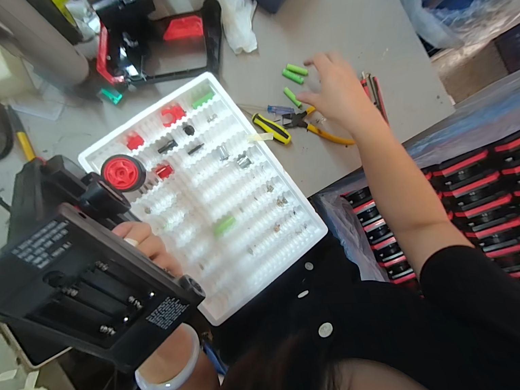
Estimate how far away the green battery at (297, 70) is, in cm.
42.6
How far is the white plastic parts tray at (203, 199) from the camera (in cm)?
37.2
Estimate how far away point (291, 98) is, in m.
0.41
